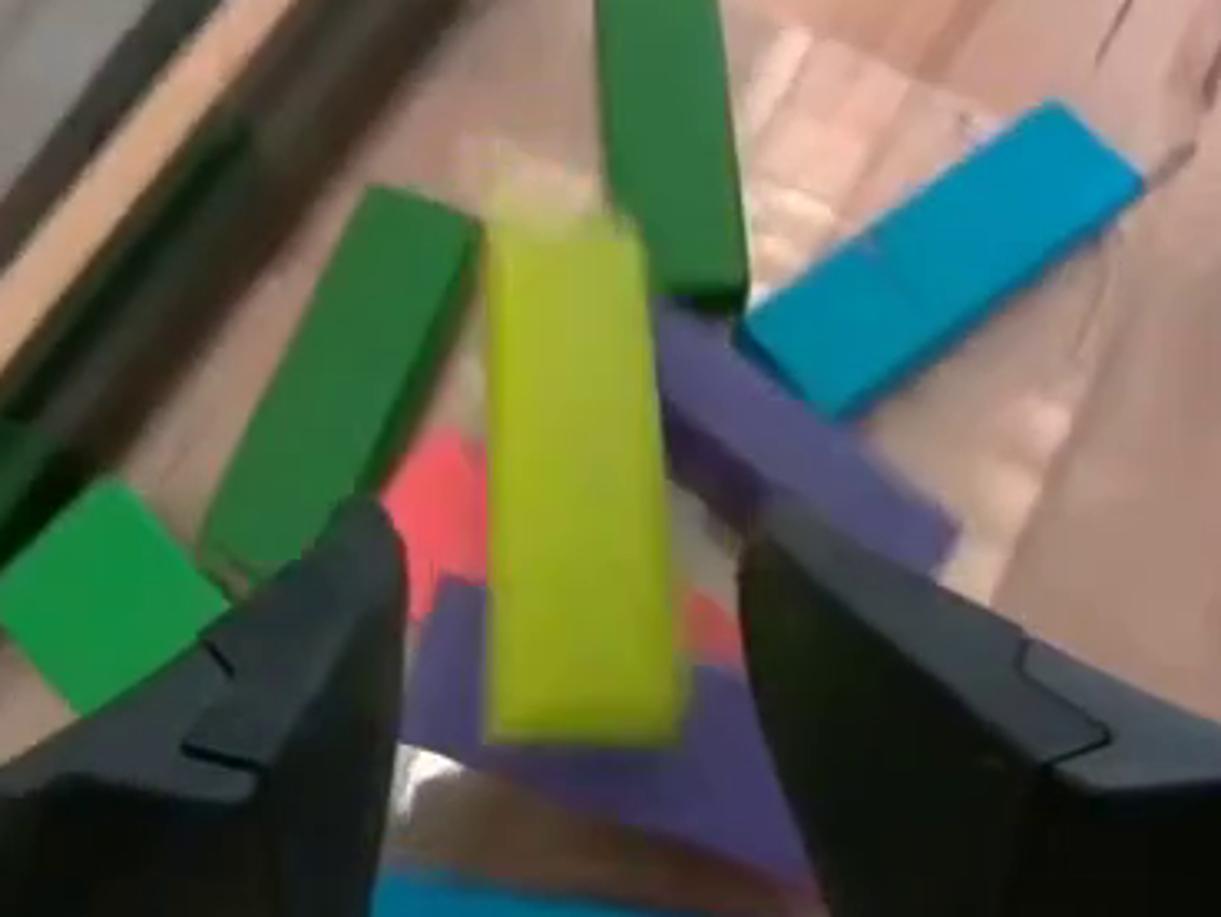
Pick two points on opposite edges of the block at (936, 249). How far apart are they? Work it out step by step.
Actual size ≈ 2.4 cm
Opposite edges: (904, 206), (985, 315)
Apparent size = √((985 − 904)² + (315 − 206)²) = 136 px
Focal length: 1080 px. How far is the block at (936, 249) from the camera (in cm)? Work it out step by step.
Depth = focal length × actual size / apparent size = 1080 × 2.4 / 136 = 19.1 cm
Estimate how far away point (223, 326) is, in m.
0.214
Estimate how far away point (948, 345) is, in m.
0.195
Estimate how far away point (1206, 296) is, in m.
0.202
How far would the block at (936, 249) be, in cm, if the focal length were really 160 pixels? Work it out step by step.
Depth = focal length × actual size / apparent size = 160 × 2.4 / 136 = 2.8 cm
